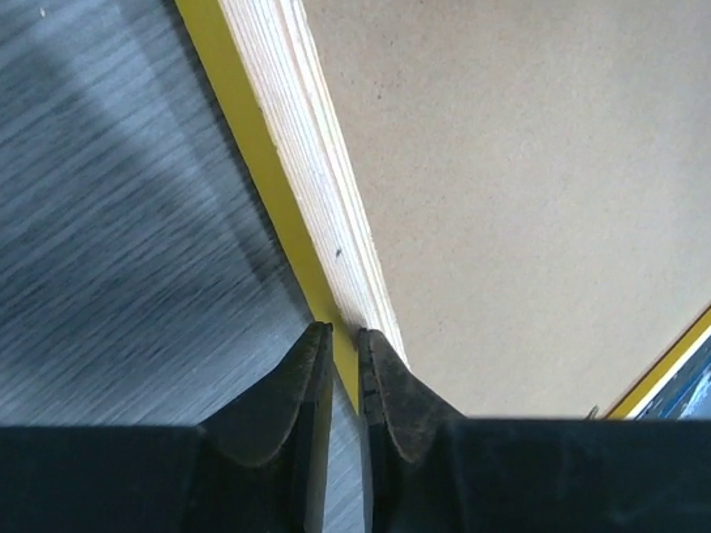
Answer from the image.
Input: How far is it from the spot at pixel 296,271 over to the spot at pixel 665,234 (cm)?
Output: About 22.7 cm
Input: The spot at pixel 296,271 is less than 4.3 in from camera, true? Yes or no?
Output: No
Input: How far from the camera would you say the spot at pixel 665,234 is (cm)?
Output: About 28.9 cm
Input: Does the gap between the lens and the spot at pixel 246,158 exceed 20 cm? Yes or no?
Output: No
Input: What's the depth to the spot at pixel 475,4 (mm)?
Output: About 142 mm
